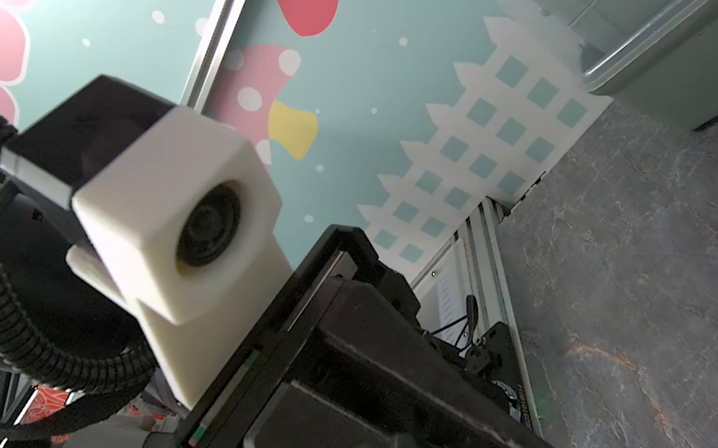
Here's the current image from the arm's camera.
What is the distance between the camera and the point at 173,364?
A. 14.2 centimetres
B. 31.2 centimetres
A
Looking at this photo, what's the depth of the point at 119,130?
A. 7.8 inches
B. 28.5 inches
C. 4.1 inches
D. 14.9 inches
C
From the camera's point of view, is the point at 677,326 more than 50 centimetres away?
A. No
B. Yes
A
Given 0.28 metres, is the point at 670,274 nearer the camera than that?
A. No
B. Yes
A
